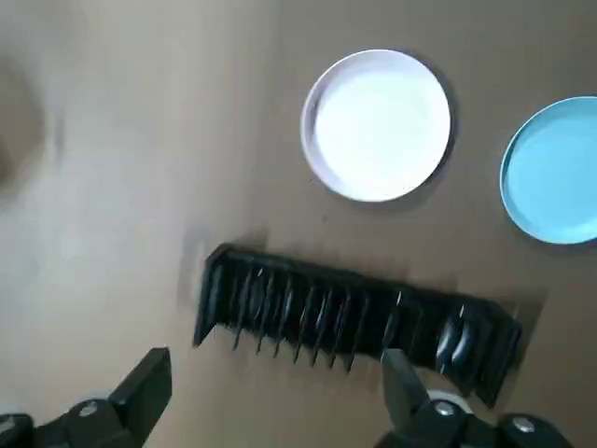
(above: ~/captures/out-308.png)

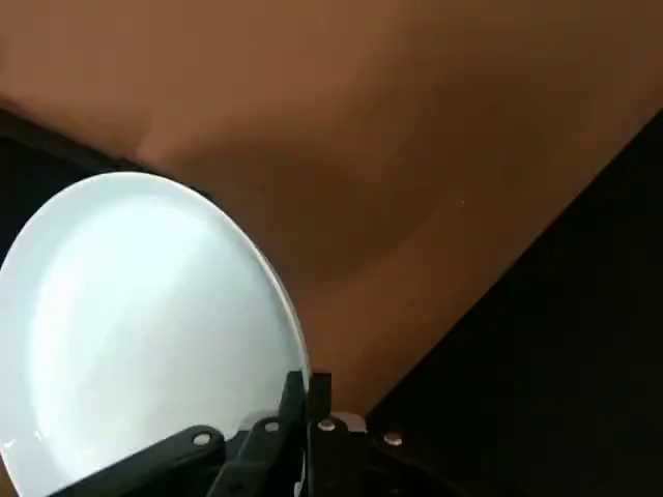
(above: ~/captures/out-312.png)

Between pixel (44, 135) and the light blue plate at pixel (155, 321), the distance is 129 mm.
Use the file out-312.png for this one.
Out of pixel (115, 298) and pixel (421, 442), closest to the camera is pixel (115, 298).
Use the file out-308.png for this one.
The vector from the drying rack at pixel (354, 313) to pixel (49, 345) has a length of 468 mm.
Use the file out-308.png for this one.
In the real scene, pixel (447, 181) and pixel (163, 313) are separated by 437 mm, point to point.
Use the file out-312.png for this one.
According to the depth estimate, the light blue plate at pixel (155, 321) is 183 mm from the camera.
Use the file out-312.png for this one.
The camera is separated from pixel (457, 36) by 287 mm.
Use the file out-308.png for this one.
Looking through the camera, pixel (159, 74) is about 460 mm away.
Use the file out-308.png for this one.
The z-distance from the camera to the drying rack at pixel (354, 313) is 480 mm.
